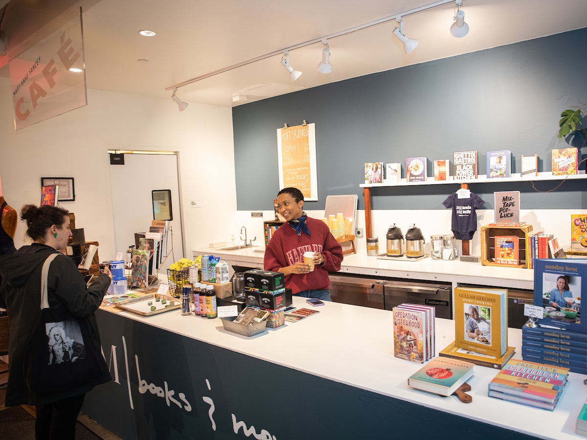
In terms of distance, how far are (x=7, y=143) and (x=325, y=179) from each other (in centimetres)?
328

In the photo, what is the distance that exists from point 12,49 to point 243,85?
2340mm

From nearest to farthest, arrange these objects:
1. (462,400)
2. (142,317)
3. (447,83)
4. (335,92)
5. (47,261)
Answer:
1. (462,400)
2. (47,261)
3. (142,317)
4. (447,83)
5. (335,92)

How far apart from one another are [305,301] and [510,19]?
2.55 m

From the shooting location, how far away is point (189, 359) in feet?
7.44

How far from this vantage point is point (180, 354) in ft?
7.62

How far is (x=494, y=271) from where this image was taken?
136 inches

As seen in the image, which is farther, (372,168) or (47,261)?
(372,168)

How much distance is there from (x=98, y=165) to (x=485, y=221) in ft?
13.2

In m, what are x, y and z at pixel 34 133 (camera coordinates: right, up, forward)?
(-2.54, 0.85, 4.26)

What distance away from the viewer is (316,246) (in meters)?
3.01

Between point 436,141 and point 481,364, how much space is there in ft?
9.84

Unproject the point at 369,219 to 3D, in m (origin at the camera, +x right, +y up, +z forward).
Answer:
(0.83, 0.01, 4.73)

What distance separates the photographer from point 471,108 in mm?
4027

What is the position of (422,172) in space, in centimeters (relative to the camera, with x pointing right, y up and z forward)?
(127, 46, 427)

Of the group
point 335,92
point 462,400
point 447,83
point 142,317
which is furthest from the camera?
point 335,92

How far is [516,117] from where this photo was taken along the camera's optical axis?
380 centimetres

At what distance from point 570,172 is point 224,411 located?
318cm

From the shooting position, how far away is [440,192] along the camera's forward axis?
429 cm

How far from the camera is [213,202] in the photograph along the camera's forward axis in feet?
19.2

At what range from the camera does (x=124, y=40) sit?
3285 millimetres

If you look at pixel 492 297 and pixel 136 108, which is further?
pixel 136 108
